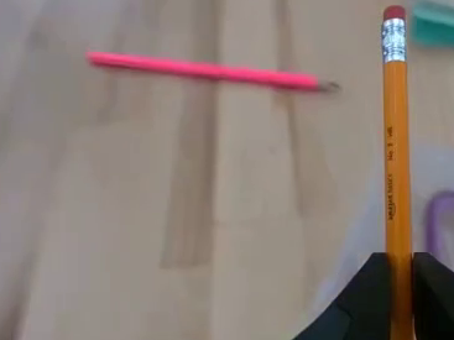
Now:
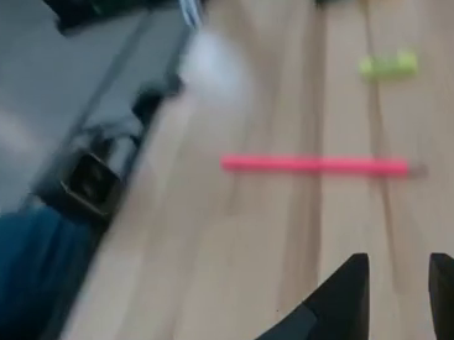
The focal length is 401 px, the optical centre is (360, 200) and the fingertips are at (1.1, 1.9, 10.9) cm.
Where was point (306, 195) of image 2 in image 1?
[200, 104]
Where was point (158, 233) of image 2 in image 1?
[4, 137]
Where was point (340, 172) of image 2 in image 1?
[241, 81]
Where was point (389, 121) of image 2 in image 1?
[297, 28]
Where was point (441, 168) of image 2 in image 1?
[353, 85]
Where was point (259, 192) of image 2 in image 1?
[141, 96]
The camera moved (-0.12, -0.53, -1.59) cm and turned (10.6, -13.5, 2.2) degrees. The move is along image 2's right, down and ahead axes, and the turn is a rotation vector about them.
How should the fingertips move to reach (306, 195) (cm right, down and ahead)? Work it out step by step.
Same point in image 1: (200, 104)
Lens distortion: small
With the camera's turn undone = (200, 104) rotated by (-10.6, 13.5, -2.2) degrees = (303, 188)
Shift in y = 188 − 195 = -7 px, too small to triangulate
Estimated depth ≈ 28.8 cm
Right of the camera = (x − centre x) × depth / focal length = (306 − 360) × 28.8 / 401 = -3.9 cm
Down from the camera = (y − centre y) × depth / focal length = (195 − 200) × 28.8 / 401 = -0.4 cm
Offset = (right, down, depth) − fingertips = (-3.9, -0.4, 28.8) − (1.1, 1.9, 10.9) = (-5.0, -2.3, 17.9) cm
Between the fingers? no
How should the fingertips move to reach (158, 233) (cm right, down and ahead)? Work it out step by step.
Same point in image 1: (4, 137)
Lens distortion: small, but the shift is too small to rely on once the turn is undone
Estimated depth ≈ 30.6 cm
Right of the camera = (x − centre x) × depth / focal length = (158 − 360) × 30.6 / 401 = -15.4 cm
Down from the camera = (y − centre y) × depth / focal length = (233 − 200) × 30.6 / 401 = 2.5 cm
Offset = (right, down, depth) − fingertips = (-15.4, 2.5, 30.6) − (1.1, 1.9, 10.9) = (-16.5, 0.6, 19.7) cm
Between the fingers? no
